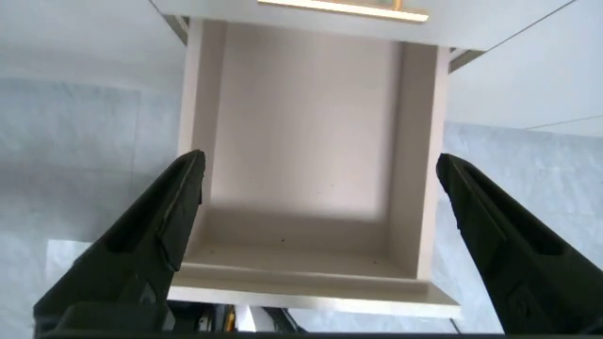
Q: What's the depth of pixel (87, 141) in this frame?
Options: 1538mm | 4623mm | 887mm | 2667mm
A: 887mm
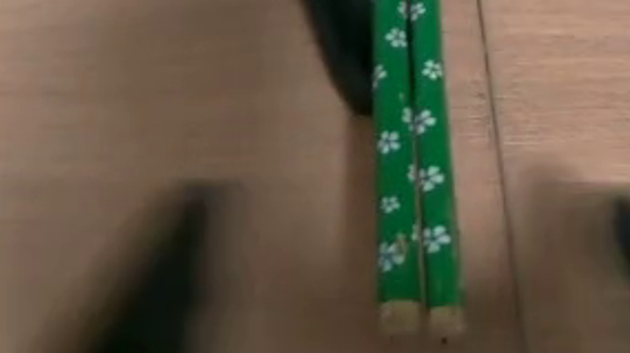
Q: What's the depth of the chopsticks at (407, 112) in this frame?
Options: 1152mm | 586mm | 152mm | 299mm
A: 152mm
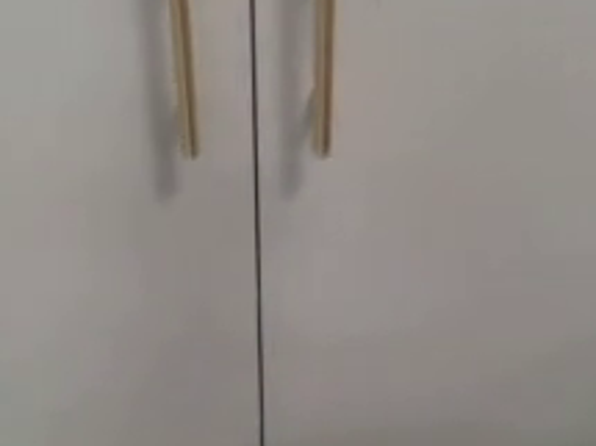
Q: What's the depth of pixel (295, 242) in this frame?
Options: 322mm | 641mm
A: 641mm
